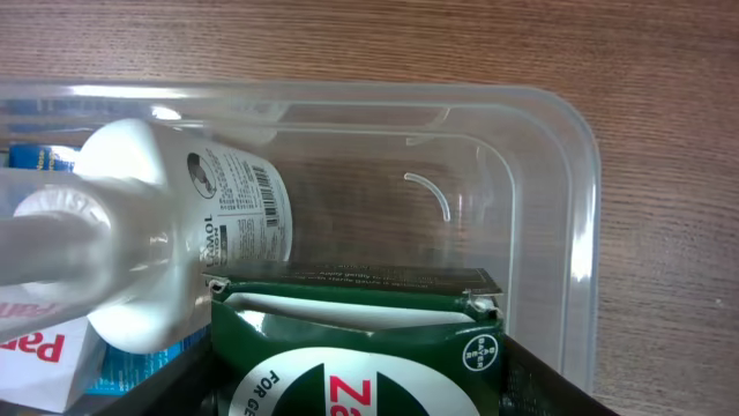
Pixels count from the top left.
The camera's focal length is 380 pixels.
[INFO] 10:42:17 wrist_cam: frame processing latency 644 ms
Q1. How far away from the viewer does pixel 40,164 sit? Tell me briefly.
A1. 16.3 cm or so.

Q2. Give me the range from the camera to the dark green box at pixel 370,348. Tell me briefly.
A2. Somewhere near 7.0 cm.

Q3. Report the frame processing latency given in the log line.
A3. 644 ms

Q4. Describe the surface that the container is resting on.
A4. It rests on a brown surface with a wood-grain look.

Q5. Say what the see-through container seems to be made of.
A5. It seems to be made of clear plastic.

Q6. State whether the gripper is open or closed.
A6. Partly open, gripping a box

